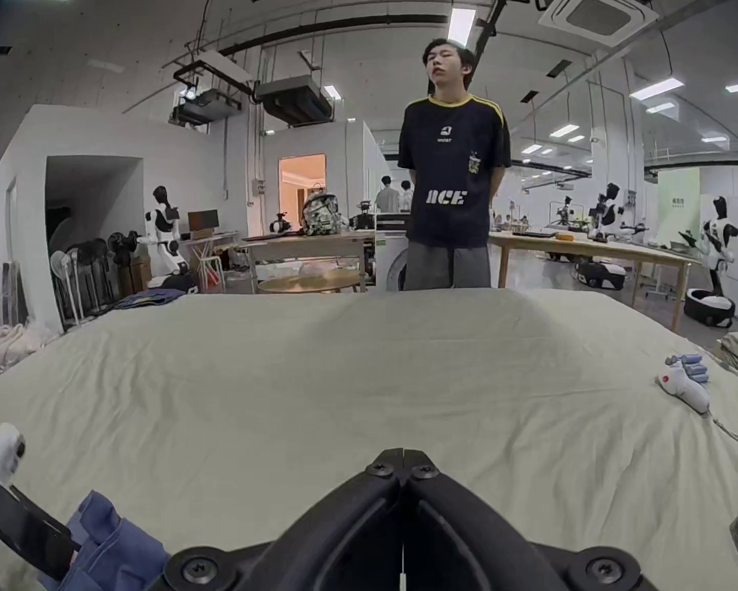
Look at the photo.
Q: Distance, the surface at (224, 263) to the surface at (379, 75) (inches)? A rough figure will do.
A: 256 in
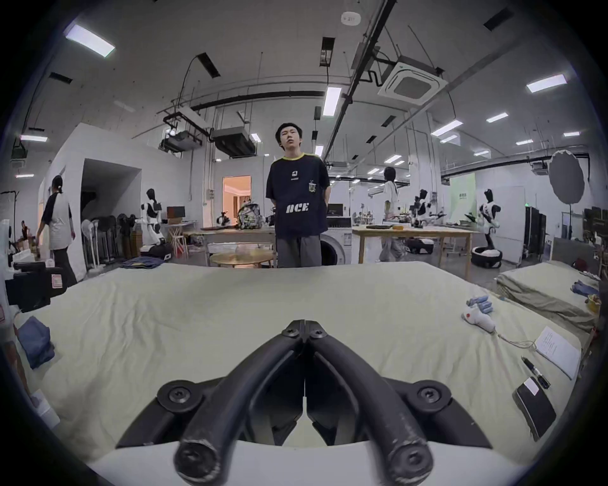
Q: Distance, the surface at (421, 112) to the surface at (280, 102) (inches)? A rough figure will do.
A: 194 in
